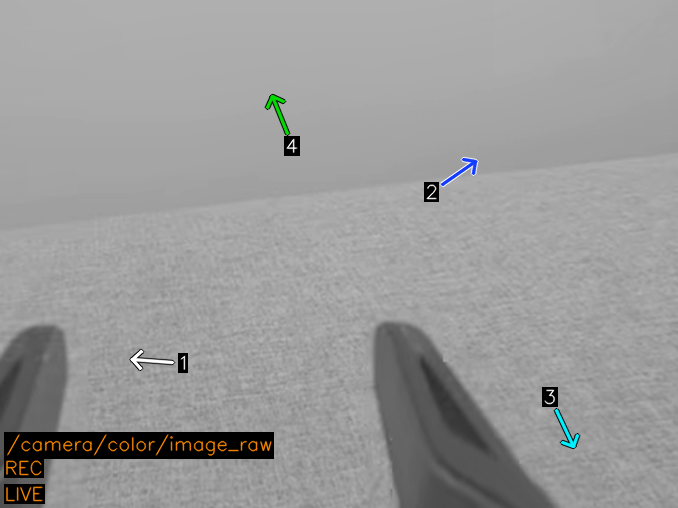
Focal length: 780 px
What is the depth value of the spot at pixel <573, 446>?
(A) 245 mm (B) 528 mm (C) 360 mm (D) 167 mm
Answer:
(A)
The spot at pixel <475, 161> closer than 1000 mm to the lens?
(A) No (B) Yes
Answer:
(B)
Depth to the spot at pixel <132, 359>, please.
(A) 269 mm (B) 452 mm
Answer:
(A)
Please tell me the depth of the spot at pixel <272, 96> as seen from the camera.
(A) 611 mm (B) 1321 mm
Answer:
(A)
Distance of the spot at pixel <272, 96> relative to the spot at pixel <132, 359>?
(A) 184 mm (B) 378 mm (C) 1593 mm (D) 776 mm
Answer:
(B)
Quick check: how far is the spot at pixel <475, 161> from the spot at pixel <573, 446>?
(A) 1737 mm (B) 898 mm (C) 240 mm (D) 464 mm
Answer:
(D)
